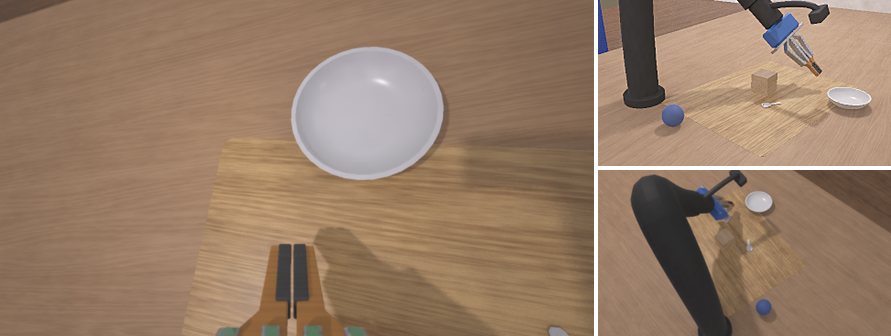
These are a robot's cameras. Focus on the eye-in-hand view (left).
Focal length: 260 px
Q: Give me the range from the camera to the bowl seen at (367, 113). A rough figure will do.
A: 7 inches
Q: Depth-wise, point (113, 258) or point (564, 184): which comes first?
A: Point (564, 184)
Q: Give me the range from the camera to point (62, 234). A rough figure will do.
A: 9 inches
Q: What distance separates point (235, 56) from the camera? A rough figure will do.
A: 9 inches
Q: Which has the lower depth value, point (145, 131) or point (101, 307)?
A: Point (101, 307)
